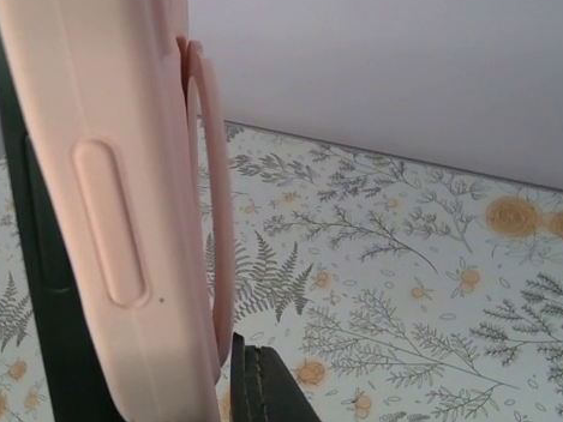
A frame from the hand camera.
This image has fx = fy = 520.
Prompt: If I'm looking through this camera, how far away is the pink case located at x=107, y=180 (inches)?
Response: 1.7 inches.

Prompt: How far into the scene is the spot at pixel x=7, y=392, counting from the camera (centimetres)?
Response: 46.4 centimetres.

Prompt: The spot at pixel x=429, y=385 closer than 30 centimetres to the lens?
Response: No.

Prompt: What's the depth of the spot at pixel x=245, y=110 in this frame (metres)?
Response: 0.572 metres.

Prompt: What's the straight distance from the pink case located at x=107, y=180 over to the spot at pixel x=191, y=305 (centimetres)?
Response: 1.6 centimetres.

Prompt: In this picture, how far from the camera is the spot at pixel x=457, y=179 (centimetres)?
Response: 48.5 centimetres.

